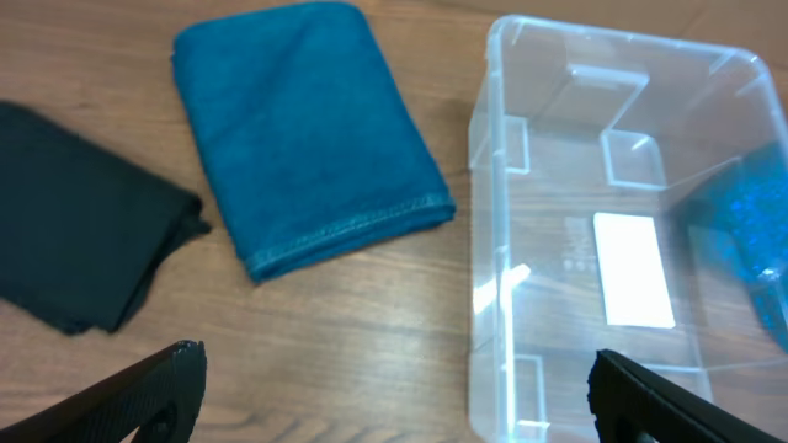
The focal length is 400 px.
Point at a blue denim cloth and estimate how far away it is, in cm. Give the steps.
Pixel: (326, 180)
Opposite edges: (204, 162), (399, 97)
Size in pixels = sqrt((399 - 204)^2 + (162 - 97)^2) = 206 px
Real size ≈ 20.8 cm
Distance from the camera = focal length * real size / size in pixels = 400 * 20.8 / 206 = 40.4 cm
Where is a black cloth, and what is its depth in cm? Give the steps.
Pixel: (96, 219)
Opposite edges: (30, 312), (110, 154)
Size in pixels = sqrt((110 - 30)^2 + (312 - 154)^2) = 177 px
Real size ≈ 15.3 cm
Distance from the camera = focal length * real size / size in pixels = 400 * 15.3 / 177 = 34.6 cm
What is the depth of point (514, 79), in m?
0.427
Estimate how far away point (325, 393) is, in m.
0.361
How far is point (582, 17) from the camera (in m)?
0.568
